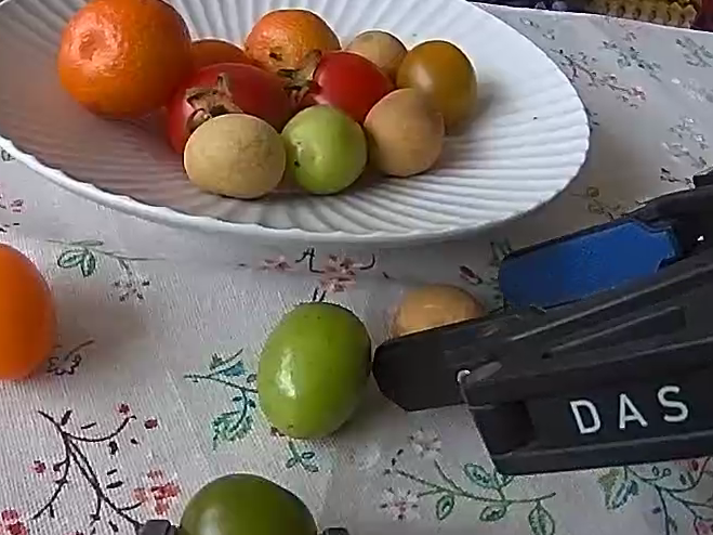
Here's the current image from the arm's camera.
point-to-point distance the light green tomato at (314, 366)–the white ribbed plate at (518, 152):
112 millimetres
lens-to-white ribbed plate distance:
238 millimetres
width (the light green tomato at (314, 366)):
26 millimetres
camera range to the orange fruit at (128, 43):
224 millimetres
